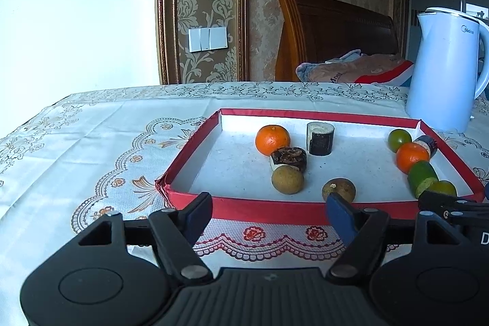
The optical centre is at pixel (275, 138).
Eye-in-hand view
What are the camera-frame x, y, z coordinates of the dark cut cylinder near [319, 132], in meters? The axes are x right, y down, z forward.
(0.060, -0.004, 0.306)
